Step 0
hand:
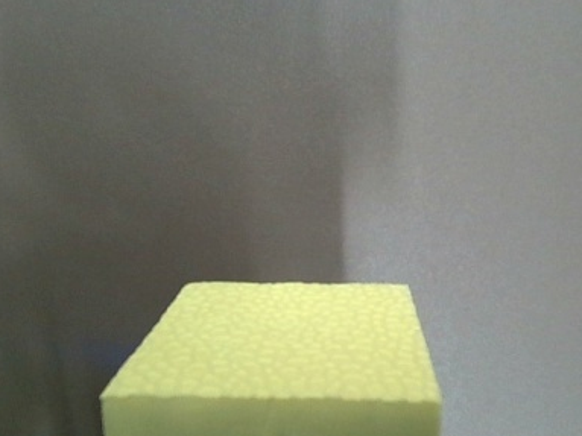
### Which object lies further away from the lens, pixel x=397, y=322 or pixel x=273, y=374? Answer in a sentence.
That would be pixel x=397, y=322.

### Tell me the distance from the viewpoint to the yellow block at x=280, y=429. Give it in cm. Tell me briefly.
Depth: 10.2 cm.

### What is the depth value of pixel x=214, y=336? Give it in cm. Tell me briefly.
12.6 cm from the camera.

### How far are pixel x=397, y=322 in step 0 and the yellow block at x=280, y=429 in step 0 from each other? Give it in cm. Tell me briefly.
4.1 cm

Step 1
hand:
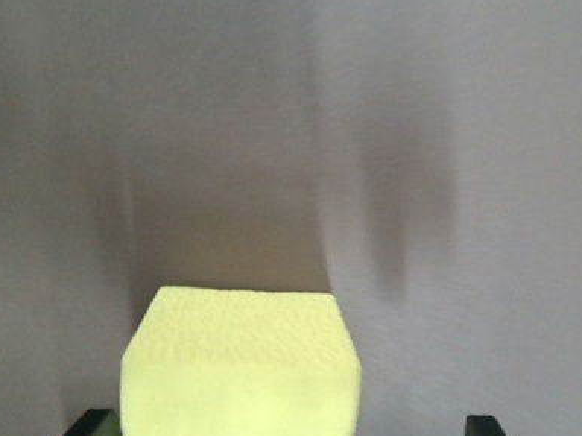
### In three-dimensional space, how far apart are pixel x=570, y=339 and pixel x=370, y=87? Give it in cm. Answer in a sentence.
They're about 11.6 cm apart.

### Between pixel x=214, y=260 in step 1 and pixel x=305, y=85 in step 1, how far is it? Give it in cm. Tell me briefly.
6.7 cm

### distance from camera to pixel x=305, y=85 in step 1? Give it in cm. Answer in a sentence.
It's roughly 19.3 cm from the lens.

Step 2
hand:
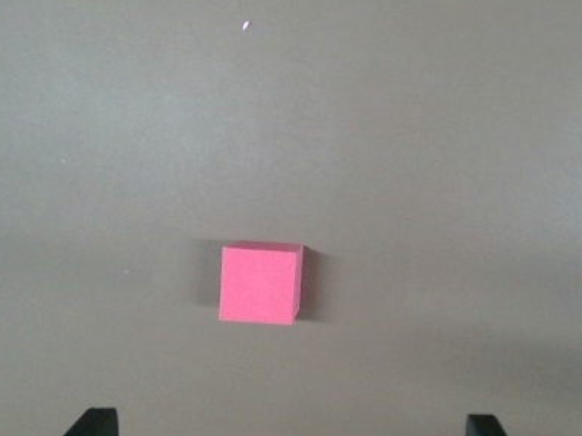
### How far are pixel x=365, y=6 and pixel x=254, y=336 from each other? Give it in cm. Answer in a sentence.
I get 31.0 cm.

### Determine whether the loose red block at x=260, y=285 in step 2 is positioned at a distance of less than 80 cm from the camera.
Yes

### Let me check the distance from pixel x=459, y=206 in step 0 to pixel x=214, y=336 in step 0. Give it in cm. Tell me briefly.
roughly 13.6 cm

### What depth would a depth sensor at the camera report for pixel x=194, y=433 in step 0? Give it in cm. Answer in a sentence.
The camera is 10.4 cm from pixel x=194, y=433 in step 0.

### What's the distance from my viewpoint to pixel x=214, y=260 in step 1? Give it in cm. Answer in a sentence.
That's 20.4 cm.

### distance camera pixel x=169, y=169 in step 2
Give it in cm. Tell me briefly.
Roughly 54.2 cm from the viewpoint.

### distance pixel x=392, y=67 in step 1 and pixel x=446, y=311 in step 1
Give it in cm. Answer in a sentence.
They're about 8.7 cm apart.

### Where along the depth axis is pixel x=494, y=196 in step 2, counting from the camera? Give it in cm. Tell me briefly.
50.8 cm.

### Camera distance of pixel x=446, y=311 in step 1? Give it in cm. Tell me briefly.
20.5 cm from the camera.

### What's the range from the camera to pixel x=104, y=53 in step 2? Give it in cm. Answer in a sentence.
I'd say 54.3 cm.

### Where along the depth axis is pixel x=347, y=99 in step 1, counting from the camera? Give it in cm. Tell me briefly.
Close to 19.4 cm.

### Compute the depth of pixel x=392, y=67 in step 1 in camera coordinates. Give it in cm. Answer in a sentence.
The camera is 19.1 cm from pixel x=392, y=67 in step 1.

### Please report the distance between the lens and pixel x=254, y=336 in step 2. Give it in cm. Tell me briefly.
54.1 cm.

